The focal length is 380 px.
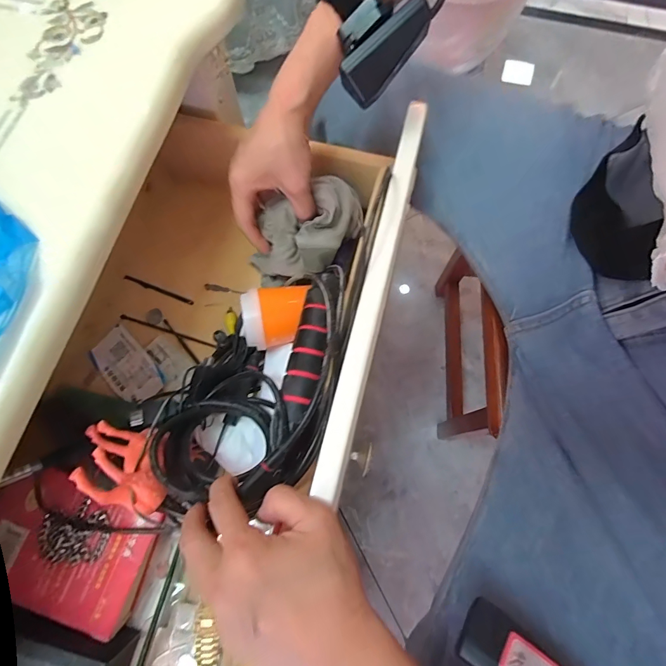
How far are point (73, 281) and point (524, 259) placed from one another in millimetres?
355

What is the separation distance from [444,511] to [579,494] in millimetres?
450

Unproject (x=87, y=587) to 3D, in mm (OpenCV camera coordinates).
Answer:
(-193, 200, 301)

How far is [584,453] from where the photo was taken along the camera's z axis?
263 mm

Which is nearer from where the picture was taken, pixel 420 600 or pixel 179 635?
pixel 179 635

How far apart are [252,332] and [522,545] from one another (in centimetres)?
26.3

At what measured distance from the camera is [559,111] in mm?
358

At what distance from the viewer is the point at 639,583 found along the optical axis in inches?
8.62

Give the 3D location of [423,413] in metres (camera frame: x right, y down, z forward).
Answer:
(0.167, 0.150, 0.708)

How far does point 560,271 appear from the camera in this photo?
31.6 cm

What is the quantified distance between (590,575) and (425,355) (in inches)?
20.12

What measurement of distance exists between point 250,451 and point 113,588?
143 millimetres

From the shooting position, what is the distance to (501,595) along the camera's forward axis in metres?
0.236

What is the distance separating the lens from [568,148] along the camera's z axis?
0.346 metres

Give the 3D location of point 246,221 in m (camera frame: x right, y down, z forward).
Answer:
(-0.082, -0.106, 0.362)

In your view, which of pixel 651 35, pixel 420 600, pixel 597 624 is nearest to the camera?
pixel 597 624

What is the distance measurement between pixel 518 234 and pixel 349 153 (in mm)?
187

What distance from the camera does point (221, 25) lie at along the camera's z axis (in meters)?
0.325

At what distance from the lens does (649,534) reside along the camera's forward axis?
0.754ft

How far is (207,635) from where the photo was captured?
331 mm

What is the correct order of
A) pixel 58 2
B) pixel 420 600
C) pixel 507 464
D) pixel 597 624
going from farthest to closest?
pixel 420 600 → pixel 58 2 → pixel 507 464 → pixel 597 624

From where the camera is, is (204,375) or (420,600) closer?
(204,375)
